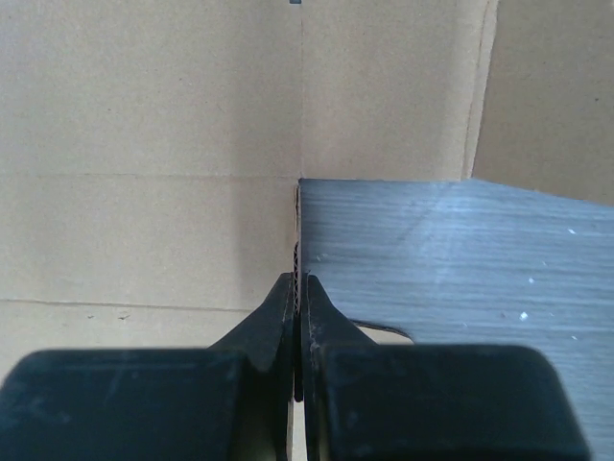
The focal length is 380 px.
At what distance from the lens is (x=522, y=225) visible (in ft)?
0.497

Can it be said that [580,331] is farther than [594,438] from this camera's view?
No

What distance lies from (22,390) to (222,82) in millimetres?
127

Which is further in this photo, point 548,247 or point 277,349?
point 548,247

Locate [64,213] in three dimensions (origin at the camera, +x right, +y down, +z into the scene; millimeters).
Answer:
(-102, -9, 160)

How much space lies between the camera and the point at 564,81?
0.125 m

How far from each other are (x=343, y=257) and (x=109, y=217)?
0.101 meters

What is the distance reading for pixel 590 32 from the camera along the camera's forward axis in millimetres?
120

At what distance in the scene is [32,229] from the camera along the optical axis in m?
0.163

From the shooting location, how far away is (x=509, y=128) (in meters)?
0.133

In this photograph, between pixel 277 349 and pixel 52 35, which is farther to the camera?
pixel 52 35

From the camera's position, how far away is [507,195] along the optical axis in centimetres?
14.8

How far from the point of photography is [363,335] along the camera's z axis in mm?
87

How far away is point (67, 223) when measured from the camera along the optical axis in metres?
0.161

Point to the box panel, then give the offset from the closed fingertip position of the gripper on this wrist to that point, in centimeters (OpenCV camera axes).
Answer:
[144, 144], offset (-6.0, -5.3, -0.2)

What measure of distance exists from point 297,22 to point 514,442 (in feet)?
0.444

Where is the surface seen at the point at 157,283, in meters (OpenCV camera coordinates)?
(-0.065, 0.022, 0.169)

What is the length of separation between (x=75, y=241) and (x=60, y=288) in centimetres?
2.7
